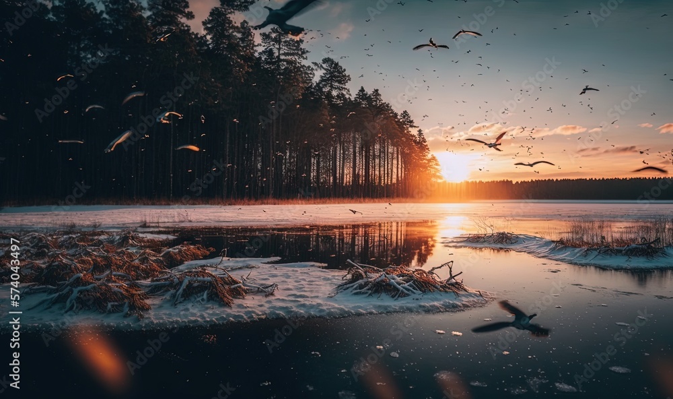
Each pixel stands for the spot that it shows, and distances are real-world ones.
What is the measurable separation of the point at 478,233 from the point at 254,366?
1459cm

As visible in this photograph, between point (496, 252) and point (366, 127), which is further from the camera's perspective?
point (366, 127)

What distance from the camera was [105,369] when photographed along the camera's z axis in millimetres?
4195

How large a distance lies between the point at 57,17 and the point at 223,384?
132 feet

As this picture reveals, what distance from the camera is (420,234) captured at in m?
18.3

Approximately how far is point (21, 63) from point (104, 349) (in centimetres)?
3612

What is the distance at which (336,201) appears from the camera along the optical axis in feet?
137

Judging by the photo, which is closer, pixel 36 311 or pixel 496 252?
pixel 36 311

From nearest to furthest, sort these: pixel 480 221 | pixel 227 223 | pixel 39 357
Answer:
1. pixel 39 357
2. pixel 227 223
3. pixel 480 221

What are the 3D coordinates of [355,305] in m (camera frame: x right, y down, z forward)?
(0.32, 1.84, 6.59)

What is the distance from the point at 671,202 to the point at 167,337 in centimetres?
9266

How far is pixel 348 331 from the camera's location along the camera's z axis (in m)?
5.43

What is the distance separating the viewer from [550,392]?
3.69 metres

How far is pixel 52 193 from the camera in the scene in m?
32.9

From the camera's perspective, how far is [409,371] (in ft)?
13.5

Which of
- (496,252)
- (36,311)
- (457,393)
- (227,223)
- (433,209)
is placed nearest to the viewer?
(457,393)

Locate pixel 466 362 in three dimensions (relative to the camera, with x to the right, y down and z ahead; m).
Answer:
(1.49, 1.86, 4.35)

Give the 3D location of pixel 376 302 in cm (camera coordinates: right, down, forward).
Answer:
(72, 185, 679)

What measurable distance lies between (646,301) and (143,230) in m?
18.0

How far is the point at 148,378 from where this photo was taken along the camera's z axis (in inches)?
156

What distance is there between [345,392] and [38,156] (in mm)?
38935

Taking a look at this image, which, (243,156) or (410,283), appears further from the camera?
(243,156)

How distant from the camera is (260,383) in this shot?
388 cm
